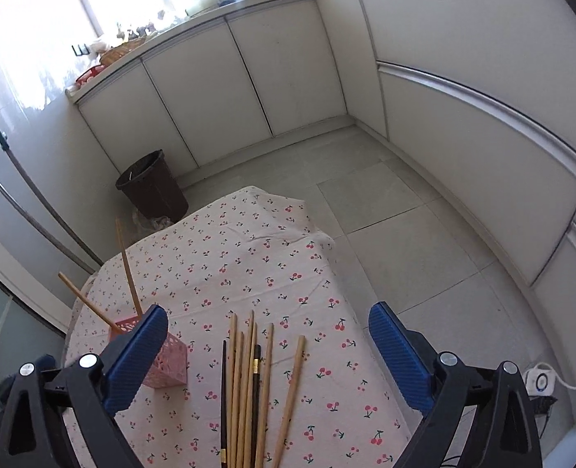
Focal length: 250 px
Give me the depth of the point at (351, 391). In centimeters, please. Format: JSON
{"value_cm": 24.0}
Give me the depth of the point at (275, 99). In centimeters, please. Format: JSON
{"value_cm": 105.4}
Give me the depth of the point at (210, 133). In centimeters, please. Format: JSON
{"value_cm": 109.0}
